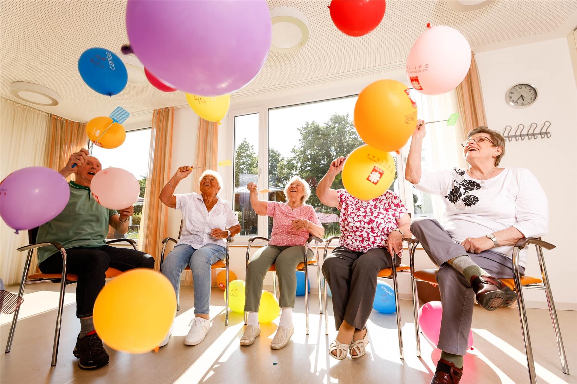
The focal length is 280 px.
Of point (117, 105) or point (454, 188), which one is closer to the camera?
point (454, 188)

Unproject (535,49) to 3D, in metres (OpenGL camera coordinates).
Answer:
(2.34, 1.35, -2.70)

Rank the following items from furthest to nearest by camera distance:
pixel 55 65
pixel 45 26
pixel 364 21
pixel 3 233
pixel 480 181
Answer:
pixel 3 233
pixel 55 65
pixel 45 26
pixel 480 181
pixel 364 21

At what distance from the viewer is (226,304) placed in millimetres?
2062

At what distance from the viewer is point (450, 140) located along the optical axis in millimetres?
2812

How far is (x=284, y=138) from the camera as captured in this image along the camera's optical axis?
3.67 metres

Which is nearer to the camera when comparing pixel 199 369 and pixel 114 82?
pixel 199 369

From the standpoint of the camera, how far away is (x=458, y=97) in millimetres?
2836

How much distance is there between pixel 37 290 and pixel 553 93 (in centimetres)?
563

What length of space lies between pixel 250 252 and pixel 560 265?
2901mm

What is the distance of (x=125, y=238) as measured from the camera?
2.08 meters

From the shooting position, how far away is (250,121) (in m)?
3.87

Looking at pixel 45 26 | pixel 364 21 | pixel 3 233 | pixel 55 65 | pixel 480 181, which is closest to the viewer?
pixel 364 21

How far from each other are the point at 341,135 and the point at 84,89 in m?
3.20

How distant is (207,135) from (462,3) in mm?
2934

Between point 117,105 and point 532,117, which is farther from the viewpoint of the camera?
point 117,105

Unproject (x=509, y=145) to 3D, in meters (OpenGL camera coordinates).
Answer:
(2.04, 0.43, -2.63)

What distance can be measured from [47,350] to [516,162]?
3784mm

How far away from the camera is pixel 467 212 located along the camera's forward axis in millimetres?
1500

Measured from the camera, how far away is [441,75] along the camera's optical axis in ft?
4.32

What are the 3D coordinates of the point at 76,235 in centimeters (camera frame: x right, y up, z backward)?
(-126, -26, -169)

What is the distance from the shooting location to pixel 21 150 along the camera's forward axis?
12.9 feet

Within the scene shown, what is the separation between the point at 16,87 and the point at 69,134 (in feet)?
3.53
